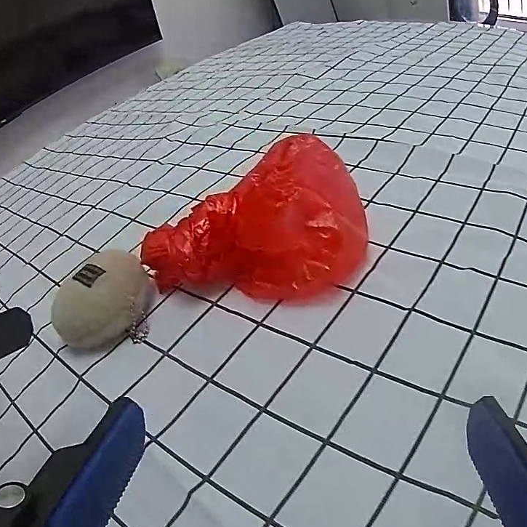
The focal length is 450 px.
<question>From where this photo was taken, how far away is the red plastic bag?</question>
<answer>Roughly 249 mm</answer>
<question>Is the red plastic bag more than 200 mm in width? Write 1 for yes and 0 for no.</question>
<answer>0</answer>
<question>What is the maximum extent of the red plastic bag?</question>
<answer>Roughly 117 mm</answer>
